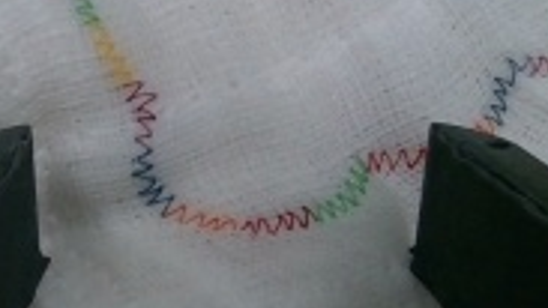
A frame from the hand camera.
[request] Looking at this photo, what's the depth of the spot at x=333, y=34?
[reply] 10.5 centimetres
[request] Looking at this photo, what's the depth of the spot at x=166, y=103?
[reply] 9.5 centimetres
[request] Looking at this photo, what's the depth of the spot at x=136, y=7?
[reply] 9.7 centimetres
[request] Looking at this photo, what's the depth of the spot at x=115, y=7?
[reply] 9.6 centimetres
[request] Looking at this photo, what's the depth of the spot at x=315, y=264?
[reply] 9.3 centimetres
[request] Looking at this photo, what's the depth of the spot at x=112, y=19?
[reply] 9.5 centimetres
